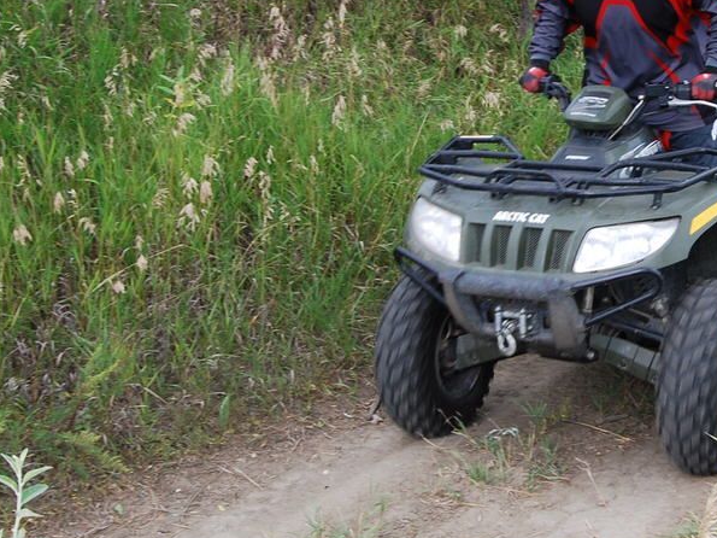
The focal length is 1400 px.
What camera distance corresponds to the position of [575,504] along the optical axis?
4939mm

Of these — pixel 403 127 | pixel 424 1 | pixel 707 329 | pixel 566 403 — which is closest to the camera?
pixel 707 329

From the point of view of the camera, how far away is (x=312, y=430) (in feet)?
18.9

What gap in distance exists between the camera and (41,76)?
22.1 feet

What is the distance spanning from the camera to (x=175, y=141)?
20.8 feet

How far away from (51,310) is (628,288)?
2.29 meters

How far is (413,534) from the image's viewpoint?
4.82 meters

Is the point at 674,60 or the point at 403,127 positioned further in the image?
the point at 403,127

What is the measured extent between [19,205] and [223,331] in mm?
958

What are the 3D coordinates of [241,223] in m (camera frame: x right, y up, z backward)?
(-0.50, 0.20, -6.31)

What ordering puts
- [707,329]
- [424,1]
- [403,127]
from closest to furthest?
[707,329], [403,127], [424,1]

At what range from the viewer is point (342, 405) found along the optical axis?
595 centimetres

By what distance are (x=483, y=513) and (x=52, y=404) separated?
1689 millimetres

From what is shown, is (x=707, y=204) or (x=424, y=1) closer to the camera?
(x=707, y=204)

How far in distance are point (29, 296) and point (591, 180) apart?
2224 mm

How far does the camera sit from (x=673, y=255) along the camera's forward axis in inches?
185

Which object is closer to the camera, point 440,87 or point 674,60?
point 674,60

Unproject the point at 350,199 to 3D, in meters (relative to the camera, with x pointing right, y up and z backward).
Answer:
(-0.03, 0.33, -6.65)

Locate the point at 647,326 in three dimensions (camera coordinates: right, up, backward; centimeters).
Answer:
(107, -22, -513)

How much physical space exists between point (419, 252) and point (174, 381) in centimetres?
123

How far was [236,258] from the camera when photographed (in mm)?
6140

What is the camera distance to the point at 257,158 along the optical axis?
6.60m

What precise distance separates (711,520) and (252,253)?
3.66 metres
